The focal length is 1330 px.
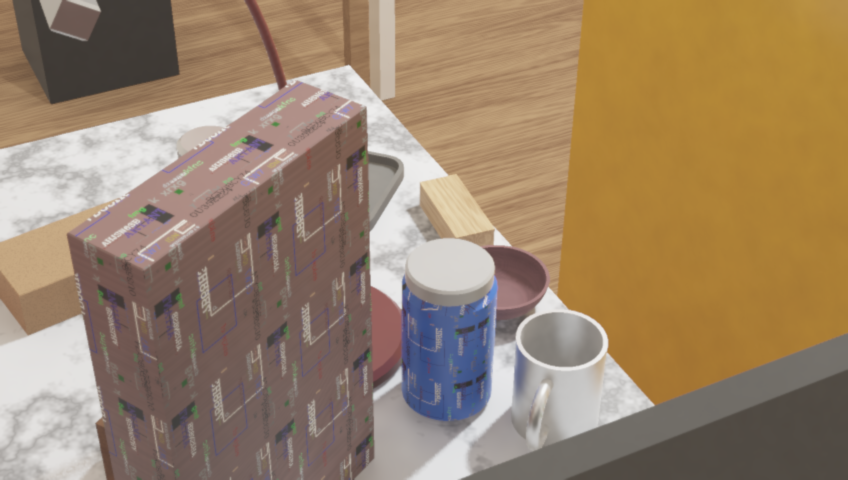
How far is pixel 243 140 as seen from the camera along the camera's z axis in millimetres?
793

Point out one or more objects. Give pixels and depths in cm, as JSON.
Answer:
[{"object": "jar", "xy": [448, 329], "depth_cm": 98.4}, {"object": "block", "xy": [454, 211], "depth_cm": 122.7}]

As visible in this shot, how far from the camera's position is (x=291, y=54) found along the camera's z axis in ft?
10.572

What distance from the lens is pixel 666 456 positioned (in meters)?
0.591

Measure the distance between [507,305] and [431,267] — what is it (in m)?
0.184

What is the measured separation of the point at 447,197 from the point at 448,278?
0.274 metres

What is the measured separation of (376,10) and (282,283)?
217.6cm

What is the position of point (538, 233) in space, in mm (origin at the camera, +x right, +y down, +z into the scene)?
(229, -13, 2662)

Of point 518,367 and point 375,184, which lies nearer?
point 518,367

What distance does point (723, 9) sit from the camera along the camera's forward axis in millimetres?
1365

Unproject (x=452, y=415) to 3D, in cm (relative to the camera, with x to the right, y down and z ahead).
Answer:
(2.2, 13.7, 103.9)

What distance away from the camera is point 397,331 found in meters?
1.108

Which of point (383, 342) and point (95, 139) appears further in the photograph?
point (95, 139)

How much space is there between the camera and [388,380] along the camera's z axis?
108.7cm

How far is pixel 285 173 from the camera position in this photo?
77.5 centimetres

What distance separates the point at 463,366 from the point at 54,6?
0.400 m

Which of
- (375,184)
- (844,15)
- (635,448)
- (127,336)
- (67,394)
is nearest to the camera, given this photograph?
(635,448)

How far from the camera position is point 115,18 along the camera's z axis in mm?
2981
